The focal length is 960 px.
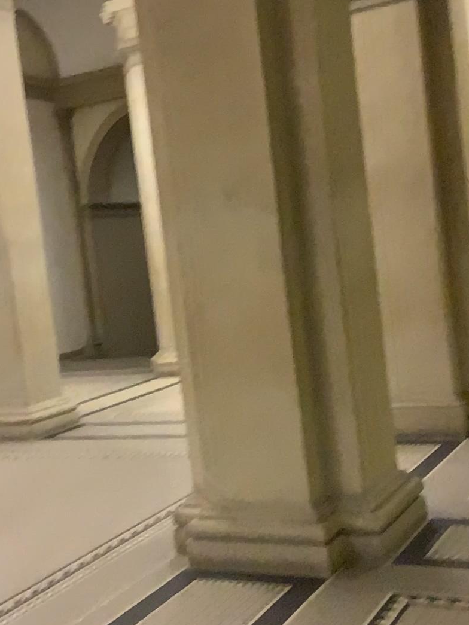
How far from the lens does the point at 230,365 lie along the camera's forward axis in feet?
14.5

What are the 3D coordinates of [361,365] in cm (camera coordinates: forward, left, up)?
(448, -59, -25)

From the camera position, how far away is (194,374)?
4534mm

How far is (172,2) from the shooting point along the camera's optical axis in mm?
4334

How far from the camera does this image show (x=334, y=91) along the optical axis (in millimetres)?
4500

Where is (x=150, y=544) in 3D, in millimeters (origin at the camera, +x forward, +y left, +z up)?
(4955, 438, -1204)

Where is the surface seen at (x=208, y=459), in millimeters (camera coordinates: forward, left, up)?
(4552, 124, -699)

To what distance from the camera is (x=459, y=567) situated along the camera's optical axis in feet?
13.7

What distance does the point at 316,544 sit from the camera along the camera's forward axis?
429cm

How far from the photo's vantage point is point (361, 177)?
4.65 m

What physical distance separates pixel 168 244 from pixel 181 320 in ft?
1.21

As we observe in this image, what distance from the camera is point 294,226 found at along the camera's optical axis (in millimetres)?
4311

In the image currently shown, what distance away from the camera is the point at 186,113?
4.38 meters

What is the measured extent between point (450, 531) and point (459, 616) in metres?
1.04

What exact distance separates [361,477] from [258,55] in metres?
1.98
